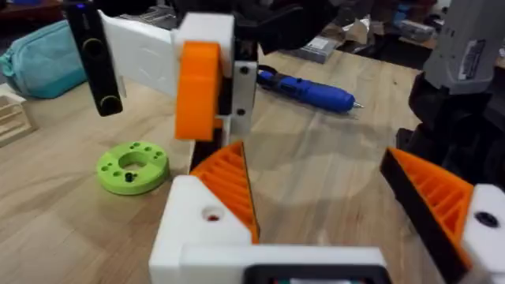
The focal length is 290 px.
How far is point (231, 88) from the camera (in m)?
0.235
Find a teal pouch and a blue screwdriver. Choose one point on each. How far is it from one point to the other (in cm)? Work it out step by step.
Teal pouch: pixel (43, 70), depth: about 48.7 cm
Blue screwdriver: pixel (328, 98), depth: about 55.5 cm
Offset in the image plane: about 50.4 cm
Depth offset = 55.5 - 48.7 = 6.8 cm
Total distance = sqrt(offset in the image plane^2 + depth offset^2) = sqrt(50.4^2 + 6.8^2) = 50.9 cm
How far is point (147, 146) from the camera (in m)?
0.404
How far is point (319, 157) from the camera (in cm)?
46.1
